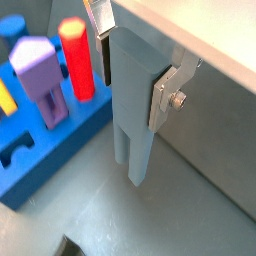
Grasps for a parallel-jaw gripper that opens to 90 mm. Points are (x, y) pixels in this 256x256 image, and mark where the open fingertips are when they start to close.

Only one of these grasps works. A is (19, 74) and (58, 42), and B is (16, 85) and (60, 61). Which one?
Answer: B

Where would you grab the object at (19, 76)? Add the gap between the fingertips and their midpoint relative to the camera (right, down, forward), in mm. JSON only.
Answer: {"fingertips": [[16, 83], [62, 64]], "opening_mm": 67, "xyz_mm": [-126, -61, 231]}

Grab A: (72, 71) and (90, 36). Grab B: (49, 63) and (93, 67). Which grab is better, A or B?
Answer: A

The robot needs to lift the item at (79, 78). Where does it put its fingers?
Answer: [[56, 56], [95, 47]]

